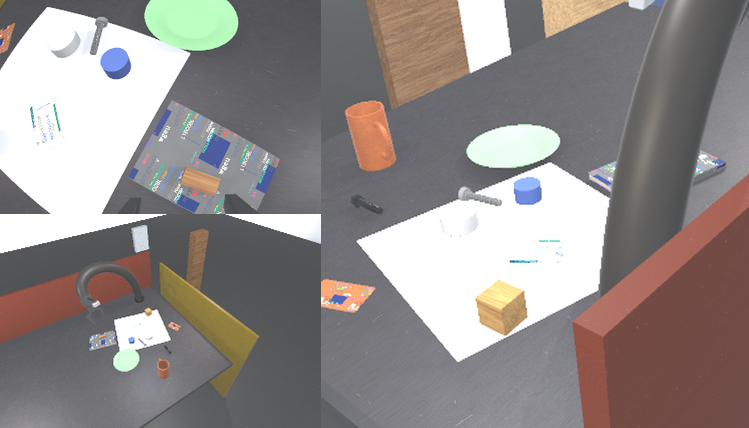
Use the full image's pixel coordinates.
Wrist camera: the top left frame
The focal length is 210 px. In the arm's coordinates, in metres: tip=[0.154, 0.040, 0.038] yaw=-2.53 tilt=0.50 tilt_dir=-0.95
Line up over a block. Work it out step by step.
Block: at (200, 181)
Where the gripper would land: (177, 190)
Gap right in the picture ≈ 0.028 m
Gap up in the picture ≈ 0.011 m
Picture right, in the arm's axes = (cos(yaw), sin(yaw)) = (cos(-2.53), sin(-2.53)) = (-0.819, -0.574)
Picture up, in the arm's axes = (-sin(yaw), cos(yaw)) = (0.574, -0.819)
Move = gap right × picture right + gap up × picture up = 0.028 × (-0.819, -0.574) + 0.011 × (0.574, -0.819) = (-0.017, -0.025) m
Goal = tip + move = (0.154, 0.040) + (-0.017, -0.025) = (0.137, 0.015) m
Length of the move = √((-0.017)² + (-0.025)²) = 0.030 m
Already lined up (within 0.02 m)? 0.030 ≥ 0.02, so no
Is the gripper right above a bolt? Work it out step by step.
Bolt: at (101, 26)
Where the gripper would land: (177, 190)
Gap right in the picture ≈ -0.124 m
Gap up in the picture ≈ 0.271 m
Picture right, in the arm's axes = (cos(yaw), sin(yaw)) = (cos(-2.53), sin(-2.53)) = (-0.819, -0.574)
Picture up, in the arm's axes = (-sin(yaw), cos(yaw)) = (0.574, -0.819)
Move = gap right × picture right + gap up × picture up = -0.124 × (-0.819, -0.574) + 0.271 × (0.574, -0.819) = (0.257, -0.151) m
Goal = tip + move = (0.154, 0.040) + (0.257, -0.151) = (0.411, -0.111) m
Length of the move = √(0.257² + (-0.151)²) = 0.298 m
Lined up (within 0.02 m)? 0.298 ≥ 0.02, so no
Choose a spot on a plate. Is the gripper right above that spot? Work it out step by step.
Plate: at (191, 18)
Where the gripper would land: (177, 190)
Gap right in the picture ≈ 0.036 m
Gap up in the picture ≈ 0.287 m
Picture right, in the arm's axes = (cos(yaw), sin(yaw)) = (cos(-2.53), sin(-2.53)) = (-0.819, -0.574)
Picture up, in the arm's axes = (-sin(yaw), cos(yaw)) = (0.574, -0.819)
Move = gap right × picture right + gap up × picture up = 0.036 × (-0.819, -0.574) + 0.287 × (0.574, -0.819) = (0.135, -0.256) m
Goal = tip + move = (0.154, 0.040) + (0.135, -0.256) = (0.289, -0.216) m
Length of the move = √(0.135² + (-0.256)²) = 0.289 m
Lined up (within 0.02 m)? 0.289 ≥ 0.02, so no
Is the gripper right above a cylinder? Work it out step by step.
Cylinder: at (116, 63)
Where the gripper would land: (177, 190)
Gap right in the picture ≈ -0.086 m
Gap up in the picture ≈ 0.181 m
Picture right, in the arm's axes = (cos(yaw), sin(yaw)) = (cos(-2.53), sin(-2.53)) = (-0.819, -0.574)
Picture up, in the arm's axes = (-sin(yaw), cos(yaw)) = (0.574, -0.819)
Move = gap right × picture right + gap up × picture up = -0.086 × (-0.819, -0.574) + 0.181 × (0.574, -0.819) = (0.174, -0.099) m
Goal = tip + move = (0.154, 0.040) + (0.174, -0.099) = (0.328, -0.059) m
Length of the move = √(0.174² + (-0.099)²) = 0.200 m
Lined up (within 0.02 m)? 0.200 ≥ 0.02, so no
